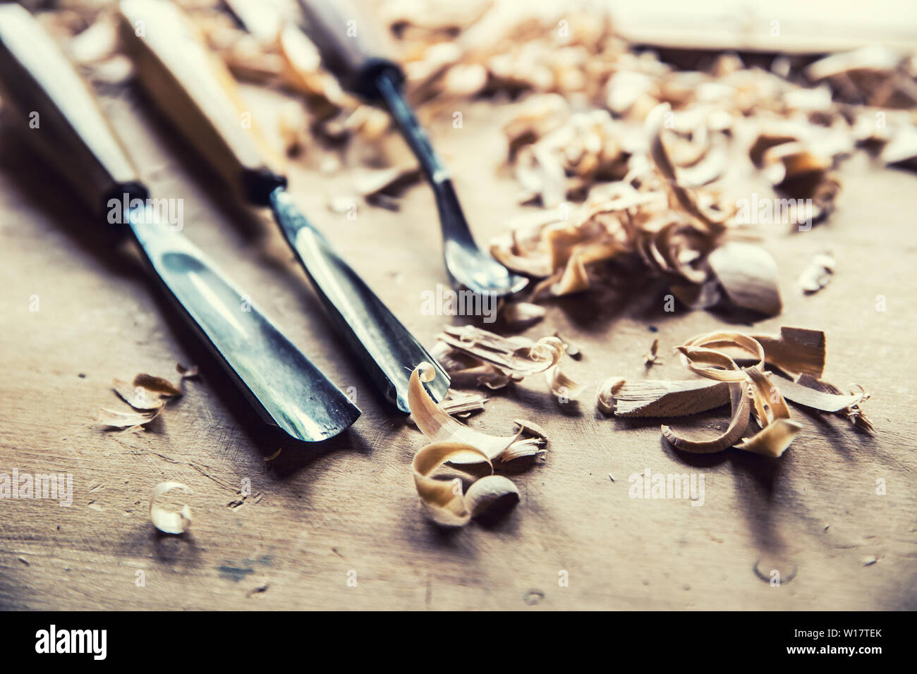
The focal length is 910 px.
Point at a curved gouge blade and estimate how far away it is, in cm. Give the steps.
Location: (245, 337)
Opposite edges: (129, 212), (333, 436)
Apparent size = √((333 - 129)² + (436 - 212)²) = 303 px
Physical size ≈ 8.9 cm
Depth = focal length × physical size / apparent size = 910 × 8.9 / 303 = 26.7 cm
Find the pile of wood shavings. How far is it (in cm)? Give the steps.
Location: (739, 390)
Opposite edges: (596, 402), (860, 388)
Apparent size = √((860 - 596)² + (402 - 388)²) = 264 px
Physical size ≈ 7.6 cm
Depth = focal length × physical size / apparent size = 910 × 7.6 / 264 = 26.2 cm
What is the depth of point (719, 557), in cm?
22.9
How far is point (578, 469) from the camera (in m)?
0.25
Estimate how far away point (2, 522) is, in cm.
23.8
